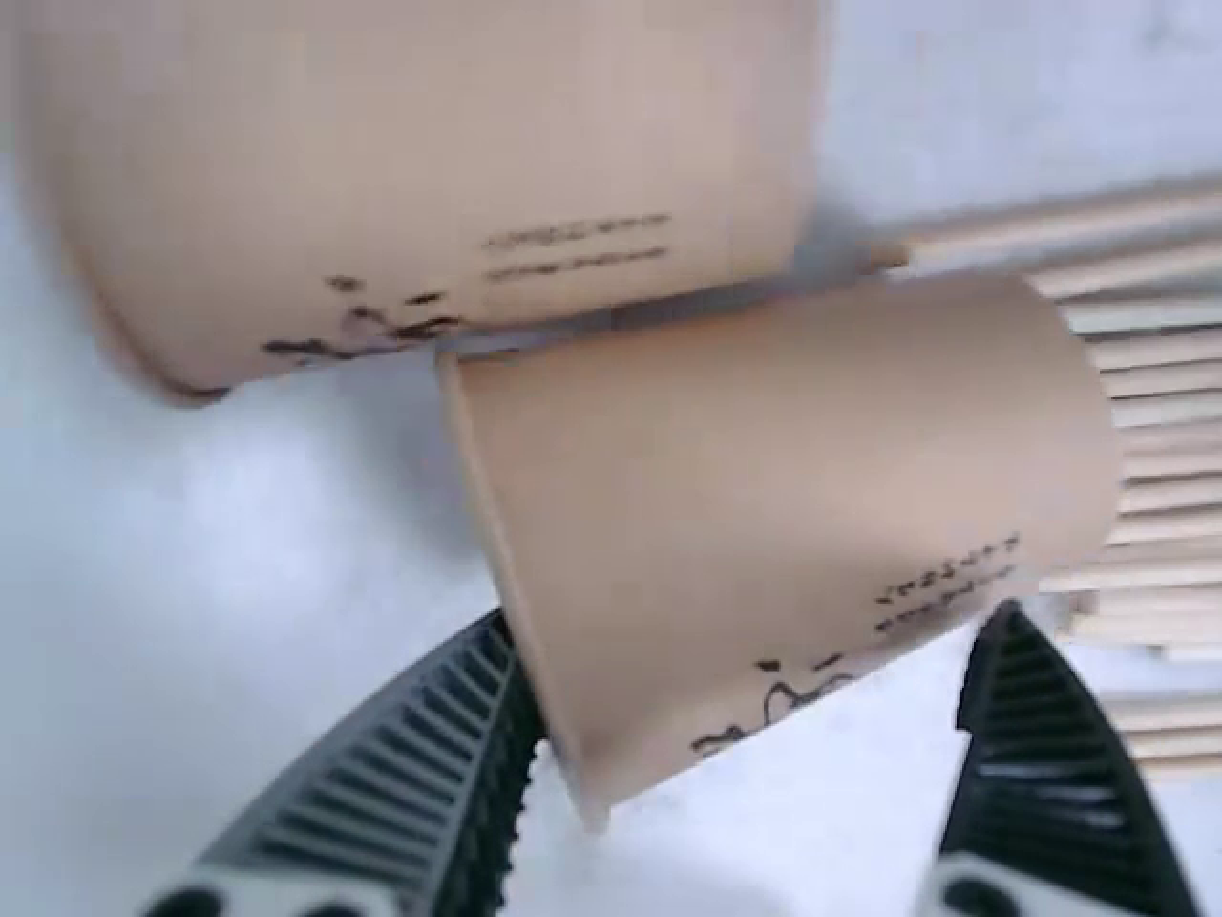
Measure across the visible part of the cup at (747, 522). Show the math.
Actual size ≈ 9.2 cm
Opposite edges: (501, 597), (1110, 414)
Apparent size = √((1110 − 501)² + (597 − 414)²) = 636 px
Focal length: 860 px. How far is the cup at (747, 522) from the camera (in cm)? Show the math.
Depth = focal length × actual size / apparent size = 860 × 9.2 / 636 = 12.4 cm
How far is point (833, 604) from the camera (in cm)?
11.7
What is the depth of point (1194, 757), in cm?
19.0
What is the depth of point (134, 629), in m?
0.185
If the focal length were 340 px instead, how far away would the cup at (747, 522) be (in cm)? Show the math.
Depth = focal length × actual size / apparent size = 340 × 9.2 / 636 = 4.9 cm
